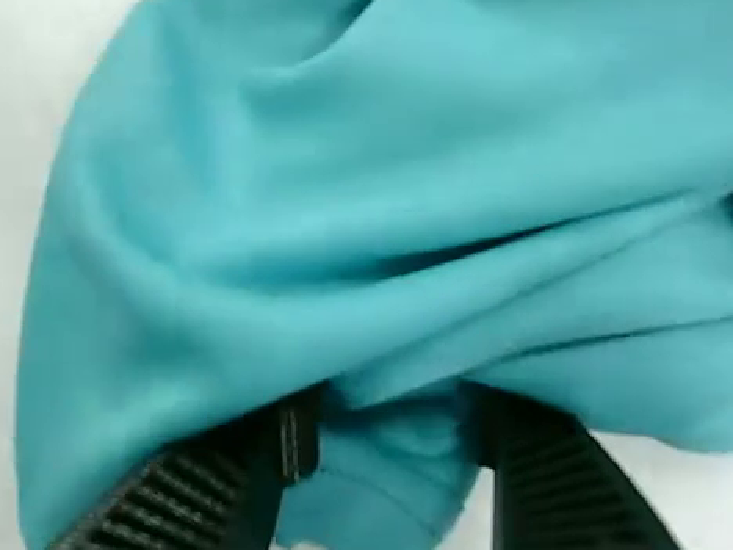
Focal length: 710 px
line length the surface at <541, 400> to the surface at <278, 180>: 5.8 centimeters
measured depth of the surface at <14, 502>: 16.6 centimeters
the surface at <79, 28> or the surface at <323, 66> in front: The surface at <323, 66>
